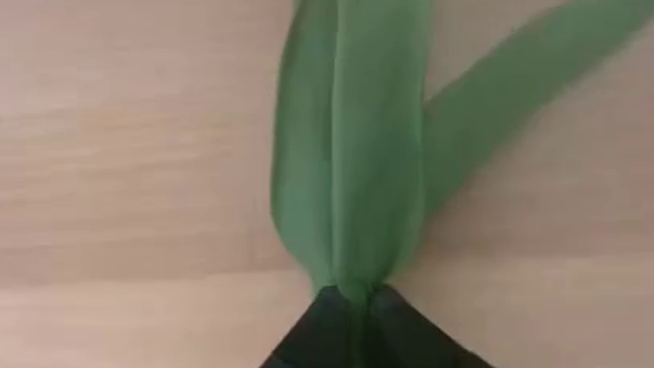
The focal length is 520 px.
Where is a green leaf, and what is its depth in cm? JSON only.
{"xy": [486, 105], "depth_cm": 12.0}
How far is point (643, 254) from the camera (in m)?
0.114
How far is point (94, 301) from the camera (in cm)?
14.0
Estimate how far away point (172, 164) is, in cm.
13.5
